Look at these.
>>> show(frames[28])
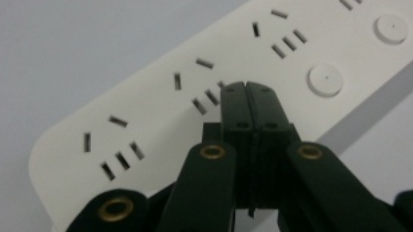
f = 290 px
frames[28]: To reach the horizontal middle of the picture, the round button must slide left.
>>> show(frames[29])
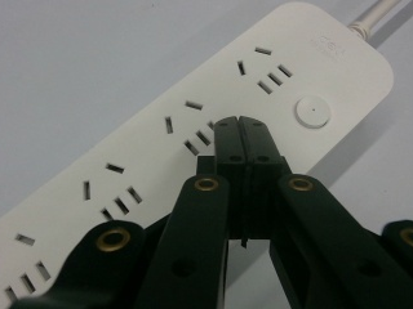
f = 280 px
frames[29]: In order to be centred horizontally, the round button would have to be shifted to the left.
